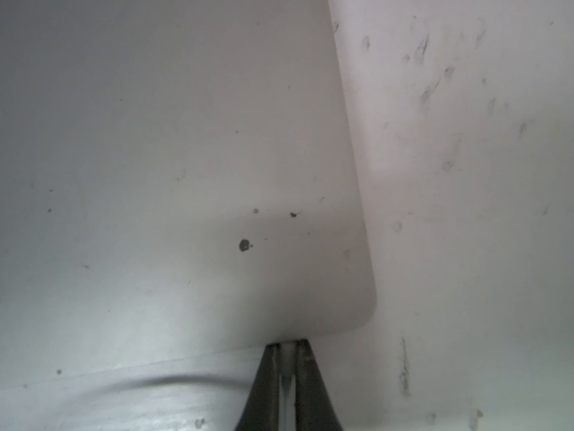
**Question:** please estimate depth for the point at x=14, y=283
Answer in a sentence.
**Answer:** The distance from the camera to the point at x=14, y=283 is 0.085 m.

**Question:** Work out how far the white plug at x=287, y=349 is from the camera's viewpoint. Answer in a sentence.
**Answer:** The distance between the lens and the white plug at x=287, y=349 is 0.095 m.

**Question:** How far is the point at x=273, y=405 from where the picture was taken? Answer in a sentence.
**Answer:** The point at x=273, y=405 sits 0.068 m from the camera.

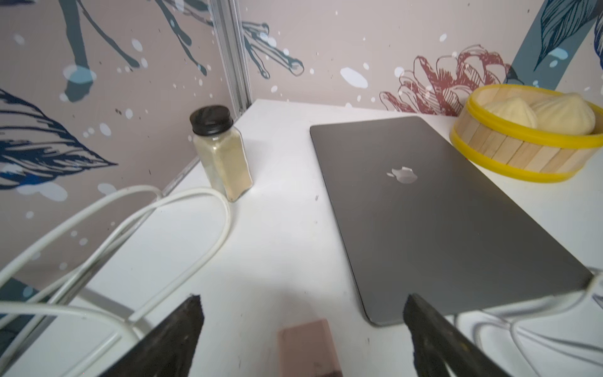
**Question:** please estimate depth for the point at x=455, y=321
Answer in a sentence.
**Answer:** The distance from the camera to the point at x=455, y=321 is 0.177 m.

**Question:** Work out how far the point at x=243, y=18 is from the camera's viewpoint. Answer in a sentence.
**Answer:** The distance between the lens and the point at x=243, y=18 is 0.438 m.

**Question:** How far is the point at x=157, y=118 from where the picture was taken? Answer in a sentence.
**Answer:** The point at x=157, y=118 sits 0.335 m from the camera.

